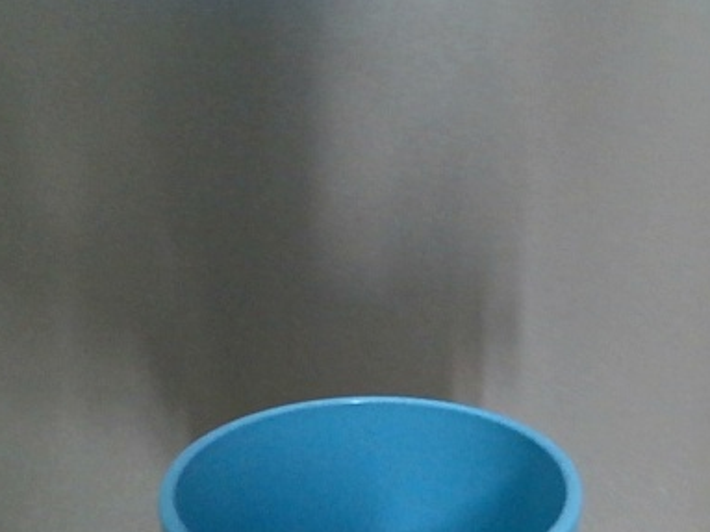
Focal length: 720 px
The camera sees pixel (662, 419) at a depth of 21 cm.
From the lens, pixel (138, 304) is about 20 cm away.
The segment joining pixel (538, 240) and pixel (138, 304) has a length of 11 cm.
The distance between the lens and pixel (538, 240) is 20 cm.
The range from the camera to pixel (540, 230) is 20 cm.
The Euclidean distance from pixel (492, 65) to pixel (540, 230) measures 5 cm.
The estimated depth of pixel (492, 65) from the camera is 20 cm.
